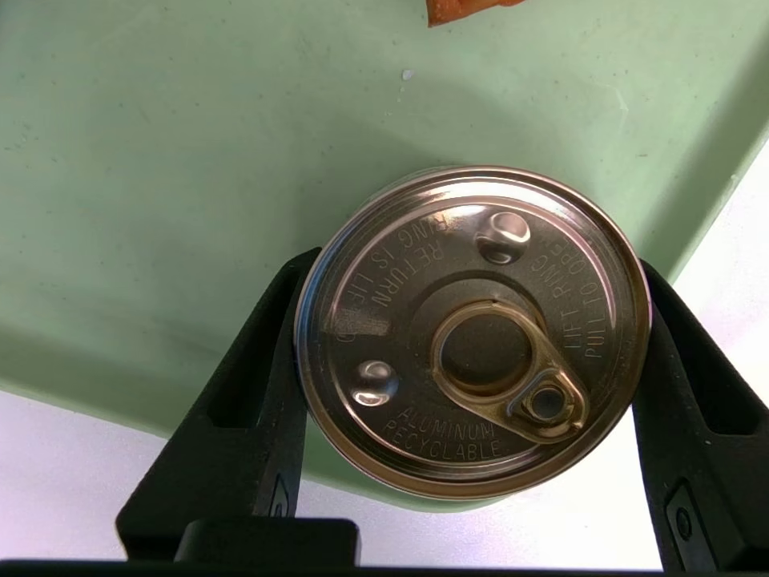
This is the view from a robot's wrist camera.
For my lab report, what is the width of the tin can? Approximately 65mm.
How far away does the green tray sit from the point where this was shot? Close to 103mm.
